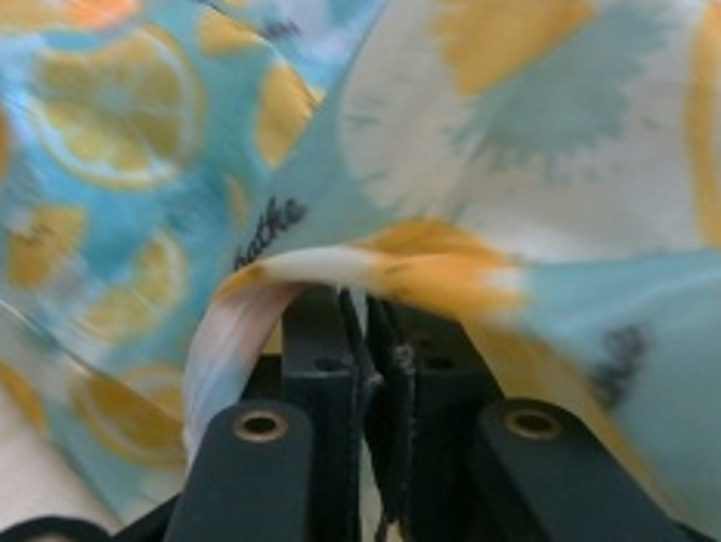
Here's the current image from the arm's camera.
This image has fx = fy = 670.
Can you tell how far the point at (242, 484) is from the camera? Spell it out.
Six centimetres.
How far does the camera sit from the fruit-print cloth seen at (156, 131)? Spell it out.
Twenty centimetres.
Depth reading at the point at (459, 329)? Spell it out.
Nine centimetres.
